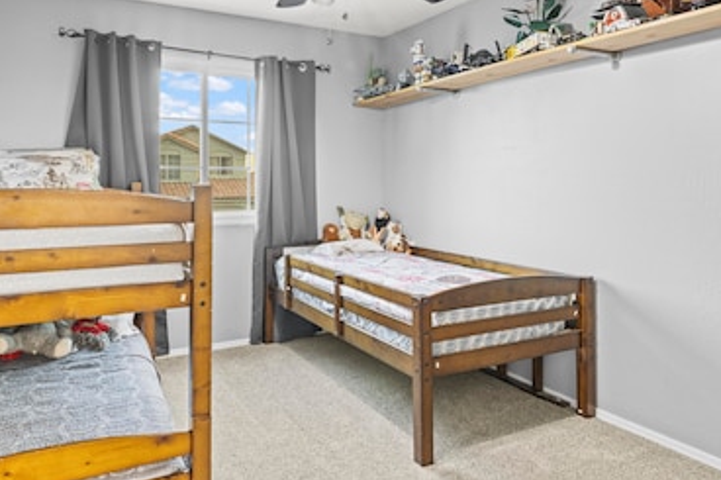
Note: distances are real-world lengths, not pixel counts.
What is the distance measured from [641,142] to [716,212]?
0.48 metres

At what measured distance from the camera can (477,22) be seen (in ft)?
12.0

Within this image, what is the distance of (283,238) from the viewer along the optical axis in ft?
14.0

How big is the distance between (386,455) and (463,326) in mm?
658

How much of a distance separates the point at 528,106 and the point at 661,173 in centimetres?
93

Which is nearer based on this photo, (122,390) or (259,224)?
(122,390)

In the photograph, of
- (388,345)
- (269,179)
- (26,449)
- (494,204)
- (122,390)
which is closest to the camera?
(26,449)

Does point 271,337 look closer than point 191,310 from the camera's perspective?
No

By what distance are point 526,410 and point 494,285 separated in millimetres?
854

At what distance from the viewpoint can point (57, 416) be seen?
196 centimetres

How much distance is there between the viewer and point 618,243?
2.80 m

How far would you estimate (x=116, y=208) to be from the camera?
1.67m

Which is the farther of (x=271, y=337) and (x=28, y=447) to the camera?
(x=271, y=337)

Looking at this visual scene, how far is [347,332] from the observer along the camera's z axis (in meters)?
3.19

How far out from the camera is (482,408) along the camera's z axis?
10.2 ft

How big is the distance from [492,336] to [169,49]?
114 inches

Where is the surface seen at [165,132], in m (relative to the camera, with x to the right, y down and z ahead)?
(-1.40, -0.78, 3.95)

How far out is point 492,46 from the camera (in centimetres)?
353

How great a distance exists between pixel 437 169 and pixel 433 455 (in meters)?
2.10

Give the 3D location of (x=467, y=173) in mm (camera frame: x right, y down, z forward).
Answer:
(726, -464, 3763)

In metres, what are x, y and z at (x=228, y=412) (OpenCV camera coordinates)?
(-0.69, 0.89, 3.05)

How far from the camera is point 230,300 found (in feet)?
13.8

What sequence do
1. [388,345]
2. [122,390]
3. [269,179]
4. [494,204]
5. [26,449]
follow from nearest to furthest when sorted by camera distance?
[26,449]
[122,390]
[388,345]
[494,204]
[269,179]
